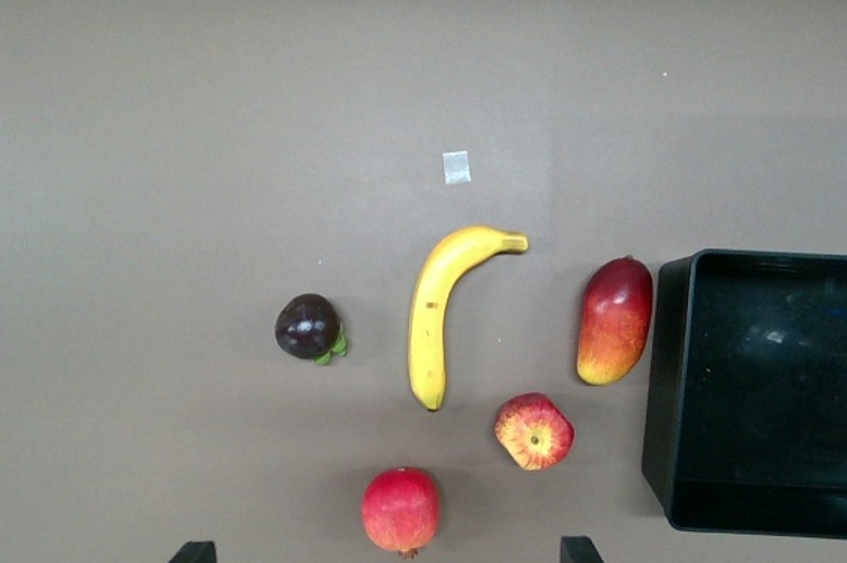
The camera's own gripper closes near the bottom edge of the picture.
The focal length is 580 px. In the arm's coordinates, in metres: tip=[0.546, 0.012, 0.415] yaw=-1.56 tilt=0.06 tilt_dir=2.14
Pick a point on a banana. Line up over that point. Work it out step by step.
Banana: at (432, 319)
Going straight down, the gripper lands at: (437, 350)
Error right in the image ≈ -0.005 m
Error up in the image ≈ 0.029 m
Image right, in the arm's axes = (cos(yaw), sin(yaw)) = (cos(-1.56), sin(-1.56)) = (0.011, -1.000)
Image up, in the arm's axes = (-sin(yaw), cos(yaw)) = (1.000, 0.011)
Move = error right * image right + error up * image up = -0.005 * (0.011, -1.000) + 0.029 * (1.000, 0.011) = (0.029, 0.005) m
Target = tip + move = (0.546, 0.012) + (0.029, 0.005) = (0.575, 0.017) m
Length of the move = sqrt(0.029^2 + 0.005^2) = 0.029 m
Lined up already (within 0.02 m)? 0.029 >= 0.02, so no
